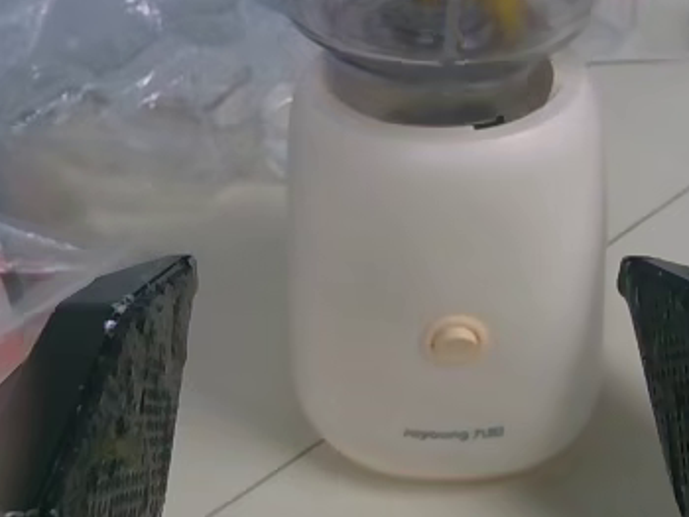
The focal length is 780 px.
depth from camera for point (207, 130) 48.5 cm
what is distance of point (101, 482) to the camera 6.6 cm
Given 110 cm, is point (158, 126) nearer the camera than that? Yes
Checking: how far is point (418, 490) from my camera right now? 32.6 cm
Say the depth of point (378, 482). 33.1 cm
